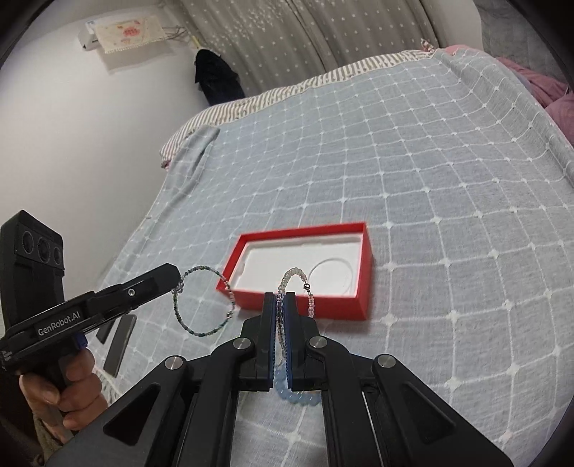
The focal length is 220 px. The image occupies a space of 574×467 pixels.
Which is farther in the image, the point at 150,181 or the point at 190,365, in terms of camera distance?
the point at 150,181

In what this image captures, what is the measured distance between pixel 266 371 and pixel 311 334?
0.085 ft

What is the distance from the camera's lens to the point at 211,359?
0.067 metres

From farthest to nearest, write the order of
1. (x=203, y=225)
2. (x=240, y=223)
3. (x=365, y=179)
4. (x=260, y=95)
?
(x=260, y=95)
(x=203, y=225)
(x=240, y=223)
(x=365, y=179)

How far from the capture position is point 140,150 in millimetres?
1539

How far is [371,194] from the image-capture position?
1.117 feet

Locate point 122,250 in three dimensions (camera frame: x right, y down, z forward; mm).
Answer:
(-631, 35, 718)

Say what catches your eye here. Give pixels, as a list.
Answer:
- dark beaded bracelet [201, 302]
- red box [305, 305]

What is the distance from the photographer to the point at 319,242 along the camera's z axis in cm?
26.5

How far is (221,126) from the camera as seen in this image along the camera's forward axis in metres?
0.913

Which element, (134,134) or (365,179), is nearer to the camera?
(365,179)

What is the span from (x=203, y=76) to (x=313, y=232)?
262.9 cm

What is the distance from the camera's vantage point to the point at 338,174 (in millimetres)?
423

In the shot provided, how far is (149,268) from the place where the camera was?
535mm

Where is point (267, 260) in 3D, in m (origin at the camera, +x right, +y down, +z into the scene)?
(-0.017, 0.024, 0.290)

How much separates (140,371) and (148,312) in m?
0.139

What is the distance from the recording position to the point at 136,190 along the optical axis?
1.538m

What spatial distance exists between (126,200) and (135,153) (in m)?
0.438
